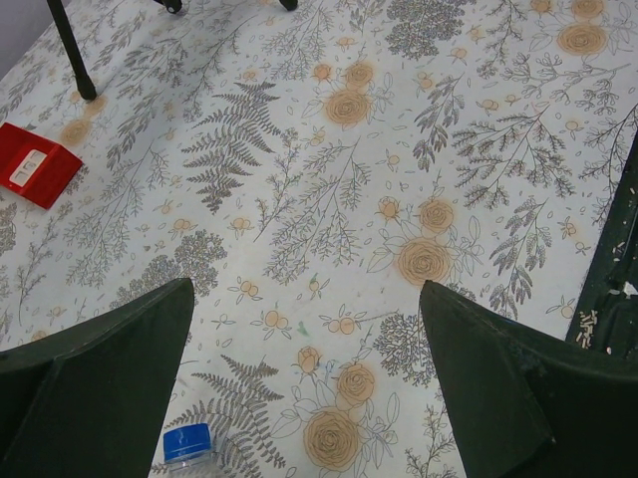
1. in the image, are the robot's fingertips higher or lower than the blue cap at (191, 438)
The robot's fingertips are higher in the image.
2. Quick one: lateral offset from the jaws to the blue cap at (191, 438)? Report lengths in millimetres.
Roughly 76 mm left.
